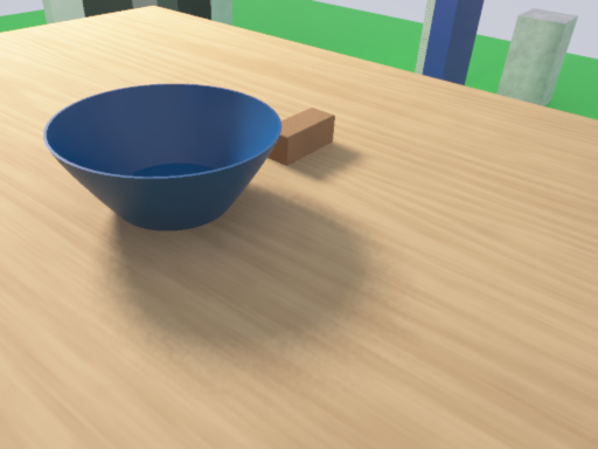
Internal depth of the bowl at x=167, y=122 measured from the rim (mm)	53
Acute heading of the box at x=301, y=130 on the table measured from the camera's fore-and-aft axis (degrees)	37
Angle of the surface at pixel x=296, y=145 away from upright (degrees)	0
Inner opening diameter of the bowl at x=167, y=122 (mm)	148
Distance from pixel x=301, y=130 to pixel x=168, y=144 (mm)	106
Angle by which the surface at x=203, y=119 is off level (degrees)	60
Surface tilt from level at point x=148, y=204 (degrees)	60
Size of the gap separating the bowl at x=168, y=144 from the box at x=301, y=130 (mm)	31
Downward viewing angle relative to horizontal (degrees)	34
